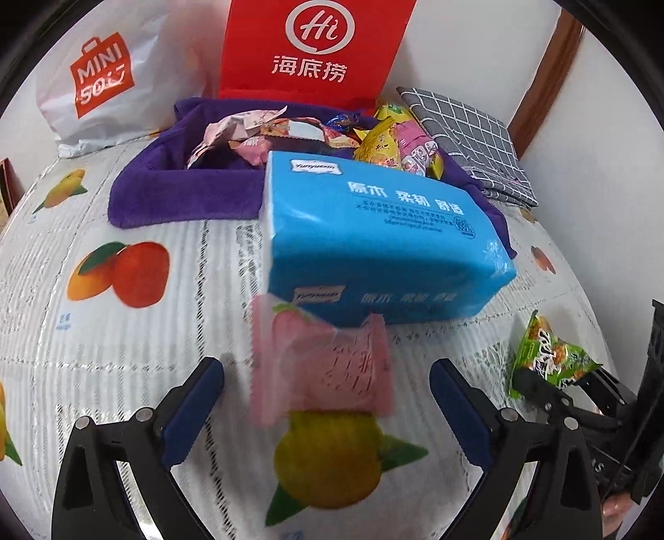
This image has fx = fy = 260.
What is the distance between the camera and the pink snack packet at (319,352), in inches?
Depth: 3.9 inches.
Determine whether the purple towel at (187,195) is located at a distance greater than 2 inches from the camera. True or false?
true
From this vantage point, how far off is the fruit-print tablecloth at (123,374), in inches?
3.7 inches, roughly.
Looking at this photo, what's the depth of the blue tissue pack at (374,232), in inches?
The camera is 4.2 inches from the blue tissue pack at (374,232).
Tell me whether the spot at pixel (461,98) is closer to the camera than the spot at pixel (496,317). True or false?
false
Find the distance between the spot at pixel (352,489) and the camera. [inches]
Looks like 3.6 inches.
